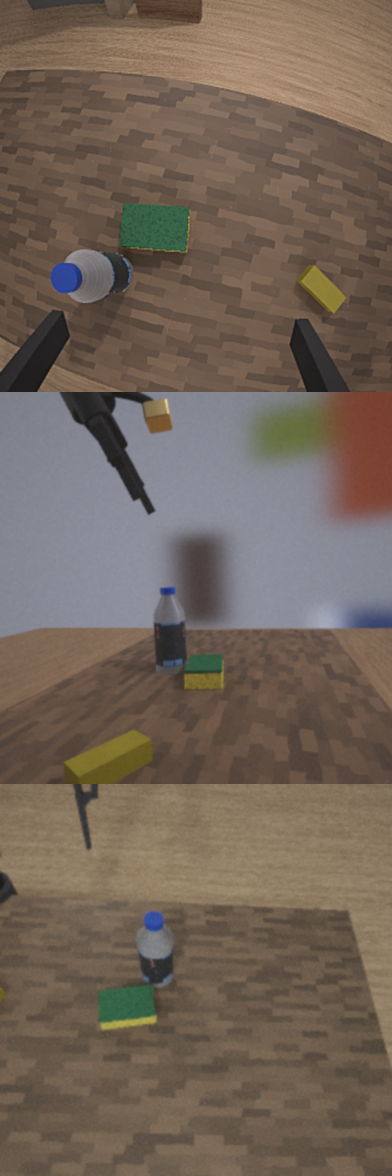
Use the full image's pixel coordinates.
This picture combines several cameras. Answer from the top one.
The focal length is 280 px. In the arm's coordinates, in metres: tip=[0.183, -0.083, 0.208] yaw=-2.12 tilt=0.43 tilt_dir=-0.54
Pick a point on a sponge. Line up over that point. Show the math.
Sponge: at (155, 227)
Spot straight below the gripper: (195, 283)
Gap right in the image ≈ -0.055 m
Gap up in the image ≈ 0.077 m
Image right, in the arm's axes = (cos(yaw), sin(yaw)) = (cos(-2.12), sin(-2.12)) = (-0.522, -0.853)
Image up, in the arm's axes = (-sin(yaw), cos(yaw)) = (0.853, -0.522)
Move = gap right × image right + gap up × image up = -0.055 × (-0.522, -0.853) + 0.077 × (0.853, -0.522) = (0.094, 0.007) m
Target = tip + move = (0.183, -0.083) + (0.094, 0.007) = (0.277, -0.076) m
Length of the move = √(0.094² + 0.007²) = 0.094 m
Lined up to begin with (within 0.02 m)? 0.094 ≥ 0.02, so no
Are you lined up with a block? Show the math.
Block: at (321, 288)
Spot straight below the gripper: (195, 283)
Gap right in the image ≈ 0.186 m
Gap up in the image ≈ -0.008 m
Image right, in the arm's axes = (cos(yaw), sin(yaw)) = (cos(-2.12), sin(-2.12)) = (-0.522, -0.853)
Image up, in the arm's axes = (-sin(yaw), cos(yaw)) = (0.853, -0.522)
Move = gap right × image right + gap up × image up = 0.186 × (-0.522, -0.853) + (-0.008) × (0.853, -0.522) = (-0.104, -0.154) m
Target = tip + move = (0.183, -0.083) + (-0.104, -0.154) = (0.079, -0.237) m
Length of the move = √((-0.104)² + (-0.154)²) = 0.186 m
Lined up (within 0.02 m)? 0.186 ≥ 0.02, so no
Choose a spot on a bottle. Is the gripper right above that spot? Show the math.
Bottle: at (92, 275)
Spot straight below the gripper: (195, 283)
Gap right in the image ≈ -0.103 m
Gap up in the image ≈ 0.013 m
Image right, in the arm's axes = (cos(yaw), sin(yaw)) = (cos(-2.12), sin(-2.12)) = (-0.522, -0.853)
Image up, in the arm's axes = (-sin(yaw), cos(yaw)) = (0.853, -0.522)
Move = gap right × image right + gap up × image up = -0.103 × (-0.522, -0.853) + 0.013 × (0.853, -0.522) = (0.065, 0.081) m
Target = tip + move = (0.183, -0.083) + (0.065, 0.081) = (0.248, -0.002) m
Length of the move = √(0.065² + 0.081²) = 0.104 m
Lined up (within 0.02 m)? 0.104 ≥ 0.02, so no
